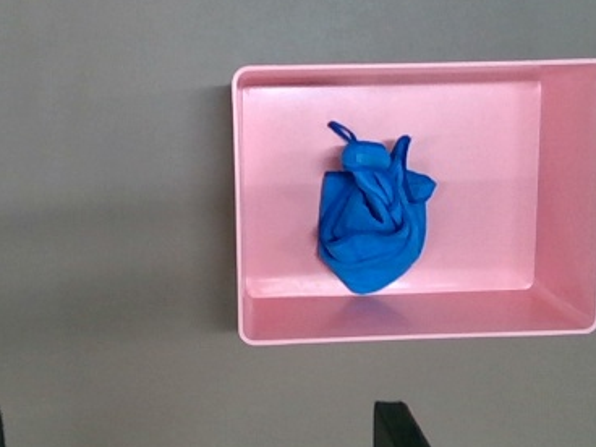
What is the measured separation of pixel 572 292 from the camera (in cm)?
62.1

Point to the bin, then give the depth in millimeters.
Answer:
(577, 201), 603 millimeters

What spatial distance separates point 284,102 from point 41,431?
0.430m

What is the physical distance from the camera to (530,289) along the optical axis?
26.77 inches

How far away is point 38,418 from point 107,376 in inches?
3.50

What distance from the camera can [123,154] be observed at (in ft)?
1.989

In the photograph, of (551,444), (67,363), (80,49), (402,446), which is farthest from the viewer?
(551,444)

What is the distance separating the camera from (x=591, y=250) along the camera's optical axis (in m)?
0.590

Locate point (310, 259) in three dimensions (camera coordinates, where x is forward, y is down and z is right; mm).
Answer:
(650, 37, 11)

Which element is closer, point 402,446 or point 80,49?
point 402,446

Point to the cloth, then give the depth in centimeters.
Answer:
(370,221), 60.3 centimeters

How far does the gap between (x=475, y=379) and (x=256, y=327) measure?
0.260 metres

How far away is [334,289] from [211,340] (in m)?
0.138

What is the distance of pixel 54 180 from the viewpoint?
23.72 inches

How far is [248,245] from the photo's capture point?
63.9cm

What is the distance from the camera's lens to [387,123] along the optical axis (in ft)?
2.072

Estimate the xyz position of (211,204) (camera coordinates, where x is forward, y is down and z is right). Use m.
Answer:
(0.627, -0.019, -0.088)

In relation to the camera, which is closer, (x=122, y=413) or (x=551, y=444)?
(x=122, y=413)

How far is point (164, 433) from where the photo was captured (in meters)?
0.668
